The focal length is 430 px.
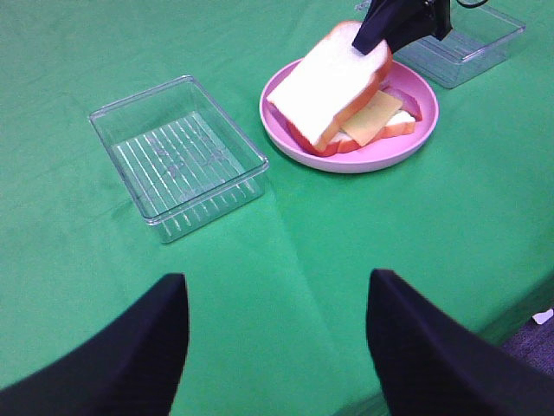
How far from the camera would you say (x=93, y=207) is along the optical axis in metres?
0.466

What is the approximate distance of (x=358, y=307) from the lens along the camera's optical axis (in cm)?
37.8

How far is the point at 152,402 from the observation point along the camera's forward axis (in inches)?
3.54

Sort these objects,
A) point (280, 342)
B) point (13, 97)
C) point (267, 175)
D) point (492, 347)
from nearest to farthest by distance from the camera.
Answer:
point (492, 347) → point (280, 342) → point (267, 175) → point (13, 97)

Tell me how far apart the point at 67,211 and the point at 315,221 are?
0.879 ft

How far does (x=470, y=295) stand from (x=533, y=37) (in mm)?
459

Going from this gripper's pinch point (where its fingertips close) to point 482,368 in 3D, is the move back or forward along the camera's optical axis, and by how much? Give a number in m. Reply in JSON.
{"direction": "back", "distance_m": 0.049}

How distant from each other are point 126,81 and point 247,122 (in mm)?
205

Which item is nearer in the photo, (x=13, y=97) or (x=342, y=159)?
(x=342, y=159)

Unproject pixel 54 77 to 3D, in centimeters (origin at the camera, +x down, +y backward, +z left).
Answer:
(-16.4, -63.3, 32.5)

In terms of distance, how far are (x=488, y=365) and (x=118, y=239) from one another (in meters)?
0.415

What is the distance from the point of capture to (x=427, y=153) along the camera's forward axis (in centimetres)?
49.4

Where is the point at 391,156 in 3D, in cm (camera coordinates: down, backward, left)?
(-3.5, -45.9, -12.5)

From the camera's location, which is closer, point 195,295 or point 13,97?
point 195,295

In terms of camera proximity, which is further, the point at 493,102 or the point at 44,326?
the point at 493,102

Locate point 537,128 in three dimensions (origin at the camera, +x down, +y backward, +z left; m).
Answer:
(-0.072, -0.512, -0.311)

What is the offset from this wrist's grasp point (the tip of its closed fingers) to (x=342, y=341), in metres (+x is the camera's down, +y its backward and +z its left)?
(0.095, -0.239, -0.056)

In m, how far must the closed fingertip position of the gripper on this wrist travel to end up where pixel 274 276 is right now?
0.285

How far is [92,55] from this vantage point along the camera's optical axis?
66.9 centimetres

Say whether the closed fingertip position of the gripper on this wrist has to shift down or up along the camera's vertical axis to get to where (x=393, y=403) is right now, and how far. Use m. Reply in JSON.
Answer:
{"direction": "down", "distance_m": 0.019}

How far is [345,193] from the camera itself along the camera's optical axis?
46.2 centimetres

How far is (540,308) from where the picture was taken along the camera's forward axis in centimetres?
44.3

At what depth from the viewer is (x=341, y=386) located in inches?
13.25

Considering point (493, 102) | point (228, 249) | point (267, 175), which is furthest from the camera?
point (493, 102)

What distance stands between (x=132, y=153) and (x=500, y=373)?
500 mm

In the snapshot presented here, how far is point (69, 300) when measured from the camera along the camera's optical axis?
1.300ft

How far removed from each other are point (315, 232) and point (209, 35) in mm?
414
